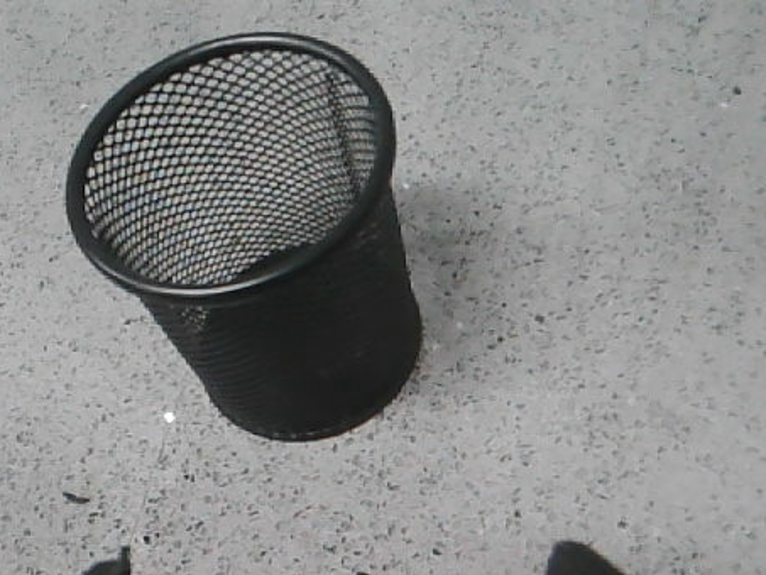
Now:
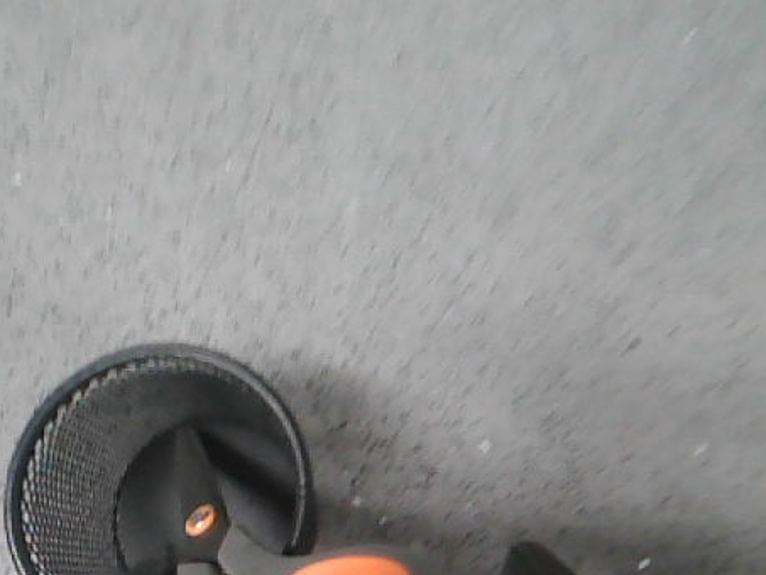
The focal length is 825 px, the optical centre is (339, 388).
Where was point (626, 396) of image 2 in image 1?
[748, 132]
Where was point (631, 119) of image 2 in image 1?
out of view
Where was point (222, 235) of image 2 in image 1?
hidden
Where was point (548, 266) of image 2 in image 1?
[627, 44]
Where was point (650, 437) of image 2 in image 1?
out of view
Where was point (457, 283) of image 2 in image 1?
[532, 79]
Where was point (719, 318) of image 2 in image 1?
out of view
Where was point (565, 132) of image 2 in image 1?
out of view
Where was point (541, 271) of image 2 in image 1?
[621, 49]
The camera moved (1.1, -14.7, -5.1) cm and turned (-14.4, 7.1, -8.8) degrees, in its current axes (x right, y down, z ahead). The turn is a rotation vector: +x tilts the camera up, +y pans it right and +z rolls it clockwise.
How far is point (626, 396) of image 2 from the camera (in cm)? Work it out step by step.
Match in image 1: (748, 132)
Lens distortion: small
Without the rotation = (748, 132) rotated by (14.4, -7.1, 8.8) degrees = (714, -31)
Parallax in y = -31 - 396 = -427 px
Pixels from centre = -31 - 388 = -419 px
Depth = (focal length × move down - pixels from centre × move ahead) / parallax = (825 × (-14.7) - (-419) × (-5.1)) / (-427) = (-12127.5 - 2136.9) / (-427) = -14264.4 / (-427) = 33.4 cm
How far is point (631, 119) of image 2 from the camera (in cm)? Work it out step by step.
Match in image 1: out of view, so can't triangulate
Estimated depth ≈ 36.5 cm
